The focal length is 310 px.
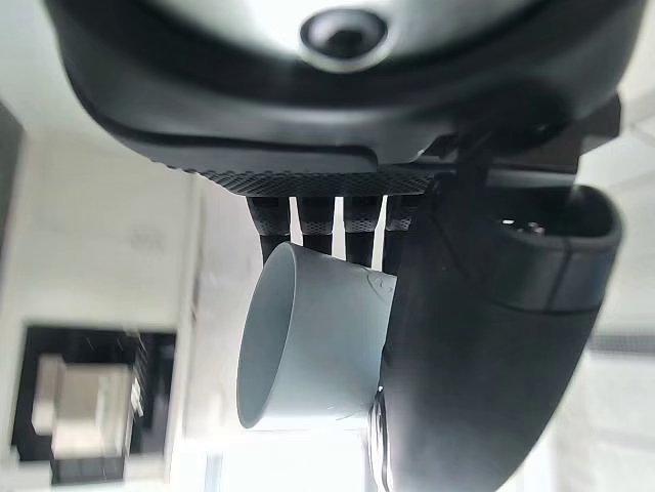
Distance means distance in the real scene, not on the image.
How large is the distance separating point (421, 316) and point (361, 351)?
3.5 cm

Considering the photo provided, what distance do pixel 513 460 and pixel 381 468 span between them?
3.5cm

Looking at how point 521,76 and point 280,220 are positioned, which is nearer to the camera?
point 521,76

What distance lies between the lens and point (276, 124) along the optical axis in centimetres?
5.2

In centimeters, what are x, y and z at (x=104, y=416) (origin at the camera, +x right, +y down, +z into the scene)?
(-86.7, 57.0, 112.4)

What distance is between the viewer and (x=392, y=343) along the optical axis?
0.080 meters

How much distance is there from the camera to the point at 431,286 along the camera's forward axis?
2.52 inches

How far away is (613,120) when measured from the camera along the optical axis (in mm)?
55

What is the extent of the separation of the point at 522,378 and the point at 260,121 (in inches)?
2.67

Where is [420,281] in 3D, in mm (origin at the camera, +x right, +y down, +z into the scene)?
(17, 5, 67)

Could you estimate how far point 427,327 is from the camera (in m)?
0.067

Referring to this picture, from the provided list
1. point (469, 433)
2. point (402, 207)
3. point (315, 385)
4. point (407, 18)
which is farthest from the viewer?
point (402, 207)

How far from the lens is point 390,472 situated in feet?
0.270

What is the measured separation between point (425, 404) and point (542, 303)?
0.035 m

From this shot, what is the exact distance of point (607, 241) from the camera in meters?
0.051

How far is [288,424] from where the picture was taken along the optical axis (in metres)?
0.098

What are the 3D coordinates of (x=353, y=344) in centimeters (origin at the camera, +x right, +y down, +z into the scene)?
(0.3, 2.7, 9.7)

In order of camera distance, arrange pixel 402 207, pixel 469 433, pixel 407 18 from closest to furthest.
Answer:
pixel 407 18 < pixel 469 433 < pixel 402 207

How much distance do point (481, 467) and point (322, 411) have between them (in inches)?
1.81

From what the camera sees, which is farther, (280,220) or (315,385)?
(280,220)

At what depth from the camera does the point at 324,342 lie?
95 mm

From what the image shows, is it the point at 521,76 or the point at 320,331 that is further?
the point at 320,331
